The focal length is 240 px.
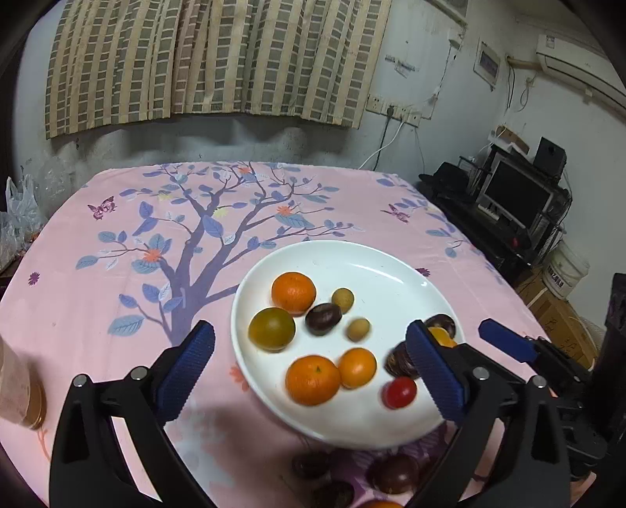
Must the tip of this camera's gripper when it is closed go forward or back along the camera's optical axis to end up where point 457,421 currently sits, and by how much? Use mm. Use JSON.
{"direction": "back", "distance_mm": 76}

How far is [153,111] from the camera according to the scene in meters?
0.57

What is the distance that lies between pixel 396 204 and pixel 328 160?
0.64 metres

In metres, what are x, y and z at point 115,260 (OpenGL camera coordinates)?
(-0.261, -0.005, -0.246)

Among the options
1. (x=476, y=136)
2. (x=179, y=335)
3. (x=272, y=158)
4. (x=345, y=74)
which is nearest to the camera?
(x=179, y=335)

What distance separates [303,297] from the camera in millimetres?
232

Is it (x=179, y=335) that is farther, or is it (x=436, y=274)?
(x=436, y=274)

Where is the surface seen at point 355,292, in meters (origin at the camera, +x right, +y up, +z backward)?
(0.058, -0.044, -0.295)

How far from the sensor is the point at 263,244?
342 millimetres

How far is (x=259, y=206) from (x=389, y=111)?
98.4 centimetres

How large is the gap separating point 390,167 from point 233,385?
4.099 feet

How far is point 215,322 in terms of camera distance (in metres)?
0.23

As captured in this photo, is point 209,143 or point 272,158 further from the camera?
point 272,158

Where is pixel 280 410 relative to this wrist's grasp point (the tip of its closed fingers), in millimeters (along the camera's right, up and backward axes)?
(-20, -73, -13)

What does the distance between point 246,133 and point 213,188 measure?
0.61 metres

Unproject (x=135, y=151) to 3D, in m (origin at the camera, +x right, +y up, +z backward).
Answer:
(-0.748, 0.457, -0.759)

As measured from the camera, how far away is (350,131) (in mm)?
1012

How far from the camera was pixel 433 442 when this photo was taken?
0.16m

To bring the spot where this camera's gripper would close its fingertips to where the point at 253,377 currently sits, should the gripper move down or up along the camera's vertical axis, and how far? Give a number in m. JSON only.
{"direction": "down", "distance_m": 0.056}

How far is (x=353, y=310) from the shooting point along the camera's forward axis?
10.73 inches

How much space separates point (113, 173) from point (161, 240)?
348mm

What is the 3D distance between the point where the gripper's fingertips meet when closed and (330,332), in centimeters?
12.4

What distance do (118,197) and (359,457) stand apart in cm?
53.9

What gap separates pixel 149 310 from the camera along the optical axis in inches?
8.43

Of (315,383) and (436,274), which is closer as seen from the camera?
(315,383)

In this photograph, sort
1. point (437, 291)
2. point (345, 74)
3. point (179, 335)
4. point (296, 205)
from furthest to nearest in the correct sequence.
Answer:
point (345, 74) → point (296, 205) → point (437, 291) → point (179, 335)

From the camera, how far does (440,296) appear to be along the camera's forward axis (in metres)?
0.28
